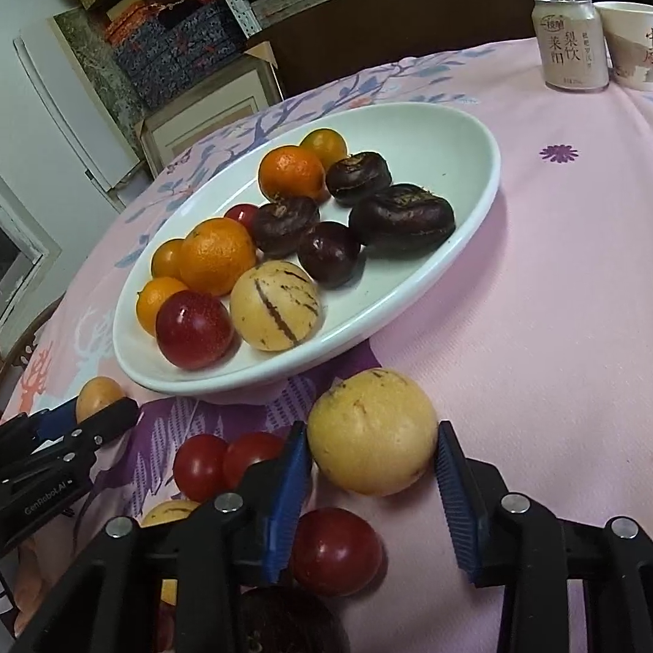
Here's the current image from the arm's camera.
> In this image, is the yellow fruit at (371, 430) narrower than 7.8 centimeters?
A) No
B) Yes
B
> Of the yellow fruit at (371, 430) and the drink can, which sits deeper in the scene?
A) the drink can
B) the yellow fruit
A
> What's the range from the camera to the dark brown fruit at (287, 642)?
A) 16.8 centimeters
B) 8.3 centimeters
B
